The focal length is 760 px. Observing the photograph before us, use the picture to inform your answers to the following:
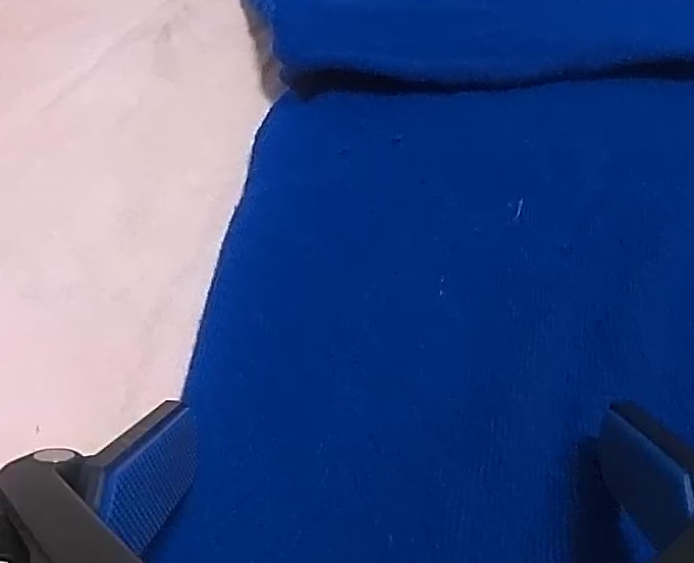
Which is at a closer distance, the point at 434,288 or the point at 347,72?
the point at 434,288

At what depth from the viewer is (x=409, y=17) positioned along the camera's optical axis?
1.021ft

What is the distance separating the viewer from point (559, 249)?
8.47 inches

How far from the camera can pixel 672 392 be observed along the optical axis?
174 millimetres

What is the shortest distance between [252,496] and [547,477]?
0.215 ft

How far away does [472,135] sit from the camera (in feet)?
0.860

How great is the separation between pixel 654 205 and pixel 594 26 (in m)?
0.113

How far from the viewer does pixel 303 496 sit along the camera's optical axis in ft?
0.545

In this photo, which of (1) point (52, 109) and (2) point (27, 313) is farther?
(1) point (52, 109)

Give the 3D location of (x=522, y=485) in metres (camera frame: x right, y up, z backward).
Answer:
(0.038, -0.045, -0.162)

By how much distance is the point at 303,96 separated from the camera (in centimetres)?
28.7

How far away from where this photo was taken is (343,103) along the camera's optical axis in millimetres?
283

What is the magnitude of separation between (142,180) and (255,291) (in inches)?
3.17

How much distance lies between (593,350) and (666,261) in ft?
0.142

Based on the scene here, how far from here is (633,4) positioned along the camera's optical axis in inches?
12.52

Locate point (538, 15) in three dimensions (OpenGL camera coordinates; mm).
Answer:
(83, 115, -314)

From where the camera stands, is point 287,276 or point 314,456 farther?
point 287,276

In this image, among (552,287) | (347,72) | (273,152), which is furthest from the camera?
(347,72)

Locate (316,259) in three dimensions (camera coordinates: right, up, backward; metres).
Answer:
(-0.009, 0.006, -0.221)

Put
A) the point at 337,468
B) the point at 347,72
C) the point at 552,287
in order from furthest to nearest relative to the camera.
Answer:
the point at 347,72 → the point at 552,287 → the point at 337,468

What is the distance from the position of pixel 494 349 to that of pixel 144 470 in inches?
3.91

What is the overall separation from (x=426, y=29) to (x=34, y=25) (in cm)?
21.9

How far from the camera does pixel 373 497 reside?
6.47 inches
